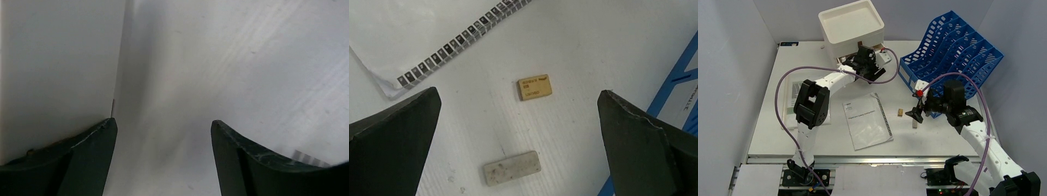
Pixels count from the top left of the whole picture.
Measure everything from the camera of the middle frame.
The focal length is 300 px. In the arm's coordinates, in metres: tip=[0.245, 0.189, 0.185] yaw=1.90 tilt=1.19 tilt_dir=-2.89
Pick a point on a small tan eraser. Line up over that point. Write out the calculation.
Small tan eraser: at (534, 88)
Spot straight below the gripper: (493, 126)
Gap right in the image: about 0.040 m
Gap up in the image: about 0.039 m
Image right, in the arm's axes = (cos(yaw), sin(yaw)) = (cos(1.90), sin(1.90)) = (-0.323, 0.946)
Image up, in the arm's axes = (-sin(yaw), cos(yaw)) = (-0.946, -0.323)
Move = gap right * image right + gap up * image up = 0.040 * (-0.323, 0.946) + 0.039 * (-0.946, -0.323) = (-0.050, 0.025) m
Goal = tip + move = (0.245, 0.189) + (-0.050, 0.025) = (0.195, 0.214) m
Length of the move = sqrt((-0.050)^2 + 0.025^2) = 0.056 m
Already lined up (within 0.02 m)? 0.056 >= 0.02, so no
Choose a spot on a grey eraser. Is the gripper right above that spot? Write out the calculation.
Grey eraser: at (511, 168)
Spot straight below the gripper: (493, 126)
Gap right in the image: about 0.019 m
Gap up in the image: about -0.040 m
Image right, in the arm's axes = (cos(yaw), sin(yaw)) = (cos(1.90), sin(1.90)) = (-0.323, 0.946)
Image up, in the arm's axes = (-sin(yaw), cos(yaw)) = (-0.946, -0.323)
Move = gap right * image right + gap up * image up = 0.019 * (-0.323, 0.946) + (-0.040) * (-0.946, -0.323) = (0.032, 0.031) m
Goal = tip + move = (0.245, 0.189) + (0.032, 0.031) = (0.277, 0.220) m
Length of the move = sqrt(0.032^2 + 0.031^2) = 0.045 m
Lined up (within 0.02 m)? 0.045 >= 0.02, so no
